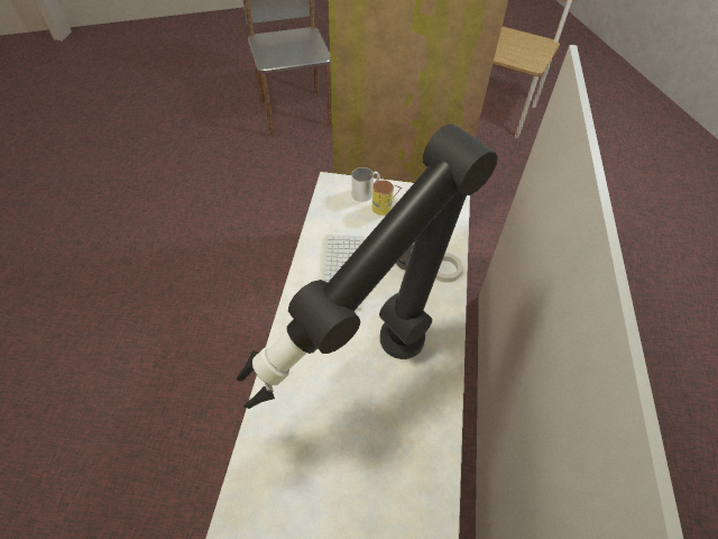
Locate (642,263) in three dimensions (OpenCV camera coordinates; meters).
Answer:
(1.465, -0.032, 2.555)

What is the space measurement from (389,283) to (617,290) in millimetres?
804

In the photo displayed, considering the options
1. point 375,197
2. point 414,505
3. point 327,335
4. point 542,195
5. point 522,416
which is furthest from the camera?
point 375,197

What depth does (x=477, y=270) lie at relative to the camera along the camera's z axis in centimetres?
251.2

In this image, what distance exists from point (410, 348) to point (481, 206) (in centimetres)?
158.9

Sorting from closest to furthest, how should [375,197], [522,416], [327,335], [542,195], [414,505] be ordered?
[327,335]
[414,505]
[522,416]
[542,195]
[375,197]

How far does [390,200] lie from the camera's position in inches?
68.86

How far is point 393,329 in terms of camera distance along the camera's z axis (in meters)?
1.364

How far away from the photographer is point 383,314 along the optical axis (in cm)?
137.5

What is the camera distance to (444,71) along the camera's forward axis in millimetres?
1849

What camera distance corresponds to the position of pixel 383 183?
1737 mm

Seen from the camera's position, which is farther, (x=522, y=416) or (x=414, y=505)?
(x=522, y=416)

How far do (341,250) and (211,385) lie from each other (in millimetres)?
911

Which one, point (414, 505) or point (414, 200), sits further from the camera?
point (414, 505)

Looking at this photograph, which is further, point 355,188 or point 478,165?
point 355,188

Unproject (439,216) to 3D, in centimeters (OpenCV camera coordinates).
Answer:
(17.3, -11.5, 106.8)

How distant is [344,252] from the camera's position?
1.664 metres

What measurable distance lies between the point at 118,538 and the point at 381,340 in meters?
1.221

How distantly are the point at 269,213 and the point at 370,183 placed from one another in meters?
1.090

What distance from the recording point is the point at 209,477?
1.878 metres

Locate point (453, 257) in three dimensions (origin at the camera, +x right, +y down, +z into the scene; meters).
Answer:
(0.316, -0.039, 1.647)

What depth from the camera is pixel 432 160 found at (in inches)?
39.19

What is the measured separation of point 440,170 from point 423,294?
1.263 feet
